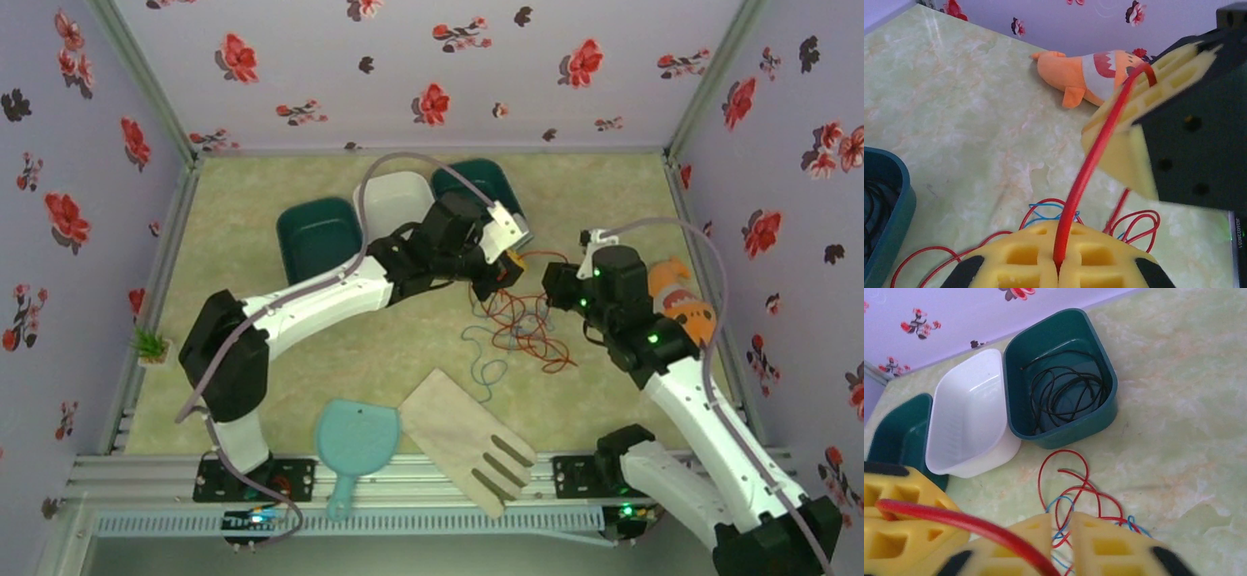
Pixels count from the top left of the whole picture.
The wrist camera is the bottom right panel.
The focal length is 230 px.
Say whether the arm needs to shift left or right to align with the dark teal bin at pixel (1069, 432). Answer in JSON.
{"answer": "right"}

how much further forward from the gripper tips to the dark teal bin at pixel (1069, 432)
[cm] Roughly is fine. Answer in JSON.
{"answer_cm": 22}

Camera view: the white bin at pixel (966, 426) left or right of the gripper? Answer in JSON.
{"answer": "left"}

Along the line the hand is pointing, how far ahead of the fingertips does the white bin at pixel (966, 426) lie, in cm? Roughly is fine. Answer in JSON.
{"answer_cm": 37}

